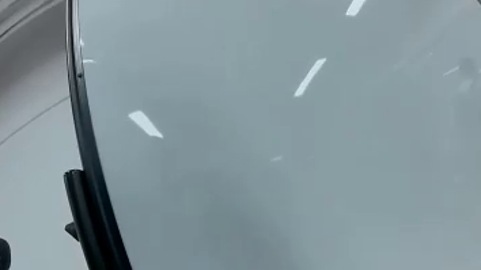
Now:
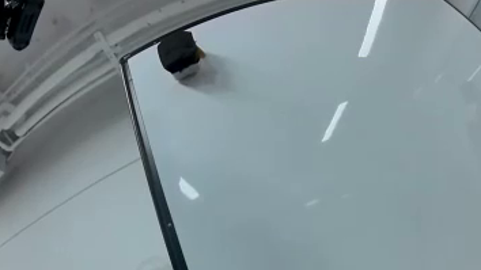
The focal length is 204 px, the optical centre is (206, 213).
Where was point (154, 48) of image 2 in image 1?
out of view
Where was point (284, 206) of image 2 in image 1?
[221, 47]
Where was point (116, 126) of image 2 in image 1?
hidden
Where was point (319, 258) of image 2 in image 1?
[263, 105]
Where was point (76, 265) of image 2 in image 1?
[24, 201]
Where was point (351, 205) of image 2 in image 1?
[307, 56]
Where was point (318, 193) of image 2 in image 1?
[266, 39]
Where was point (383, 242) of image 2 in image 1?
[348, 103]
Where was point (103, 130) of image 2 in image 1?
[58, 55]
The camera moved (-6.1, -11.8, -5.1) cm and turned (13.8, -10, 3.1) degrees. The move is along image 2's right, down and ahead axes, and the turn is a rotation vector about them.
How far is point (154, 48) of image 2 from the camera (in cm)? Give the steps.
Same point in image 1: out of view, so can't triangulate
Depth ~ 40.7 cm
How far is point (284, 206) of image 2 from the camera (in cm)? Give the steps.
Same point in image 1: (221, 47)
Lens distortion: too large to triangulate
Depth ~ 25.9 cm
